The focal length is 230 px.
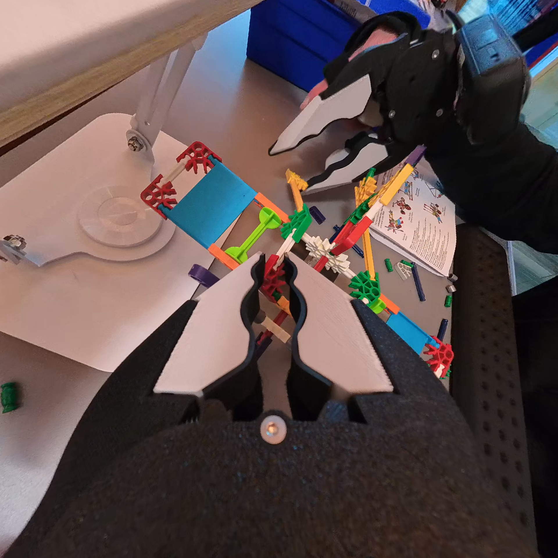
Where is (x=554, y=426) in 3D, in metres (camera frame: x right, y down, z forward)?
(0.338, 0.181, 0.287)

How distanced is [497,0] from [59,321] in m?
6.705

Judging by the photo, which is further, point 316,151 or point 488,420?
point 316,151

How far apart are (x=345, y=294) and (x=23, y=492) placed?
0.220m

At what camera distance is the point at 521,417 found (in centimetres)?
27.3

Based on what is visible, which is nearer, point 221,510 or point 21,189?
point 221,510

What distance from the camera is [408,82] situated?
0.193 meters

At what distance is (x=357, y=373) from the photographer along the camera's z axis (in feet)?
0.220

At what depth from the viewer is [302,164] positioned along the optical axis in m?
0.322

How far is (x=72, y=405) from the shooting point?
6.27 inches

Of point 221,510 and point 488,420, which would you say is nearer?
point 221,510

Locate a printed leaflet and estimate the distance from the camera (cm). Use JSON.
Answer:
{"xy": [423, 223], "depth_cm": 34.4}

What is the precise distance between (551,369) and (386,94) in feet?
1.312

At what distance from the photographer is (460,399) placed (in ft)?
0.865

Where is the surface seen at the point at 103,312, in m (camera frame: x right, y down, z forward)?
(-0.136, 0.026, 0.181)

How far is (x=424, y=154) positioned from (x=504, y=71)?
0.224 metres

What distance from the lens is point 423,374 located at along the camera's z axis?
66mm

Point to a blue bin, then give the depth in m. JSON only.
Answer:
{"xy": [302, 39], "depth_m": 0.322}

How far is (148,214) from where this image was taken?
21.2cm
